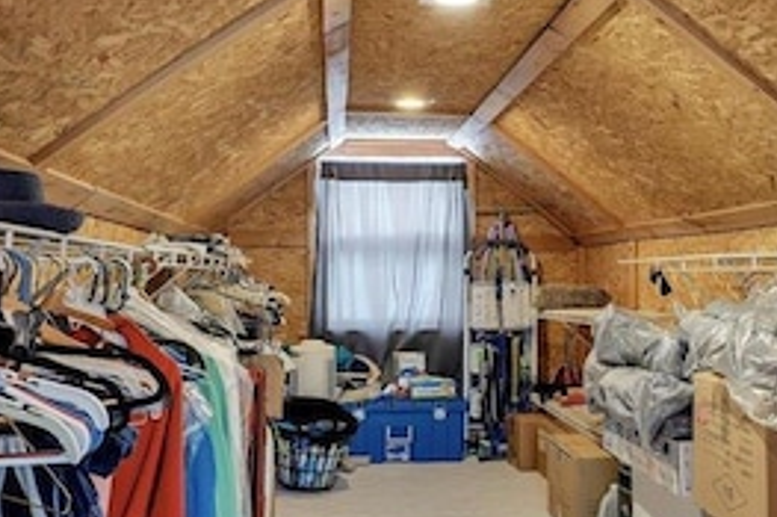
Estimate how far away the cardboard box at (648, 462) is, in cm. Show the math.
Endpoints: (603, 446), (692, 459)
Physical size ~ 32.3 cm
Size in the image = sqrt((692 - 603)**2 + (459 - 446)**2) = 90 px
Focal length ~ 960 px
Distance from the camera = focal length * physical size / size in the image = 960 * 32.3 / 90 = 344.5 cm
